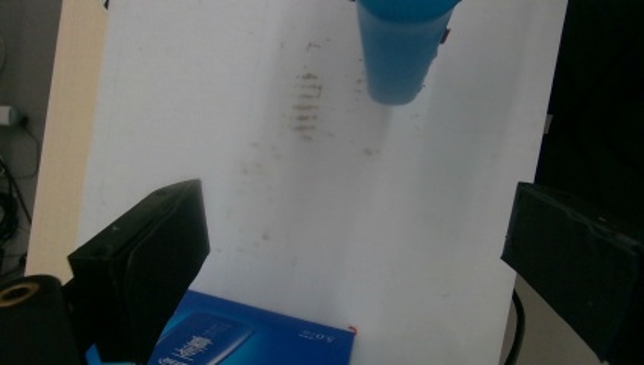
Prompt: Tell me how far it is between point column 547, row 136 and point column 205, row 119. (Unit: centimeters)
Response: Close to 43.8 cm.

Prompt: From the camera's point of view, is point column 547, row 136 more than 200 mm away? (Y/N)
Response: Y

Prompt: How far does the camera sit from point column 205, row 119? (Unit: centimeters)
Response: 37.7 cm.

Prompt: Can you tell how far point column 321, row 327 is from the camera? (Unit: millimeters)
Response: Somewhere near 344 mm.

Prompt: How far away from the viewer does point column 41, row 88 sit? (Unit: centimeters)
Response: 119.3 cm from the camera.

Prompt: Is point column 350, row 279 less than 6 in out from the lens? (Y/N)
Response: N

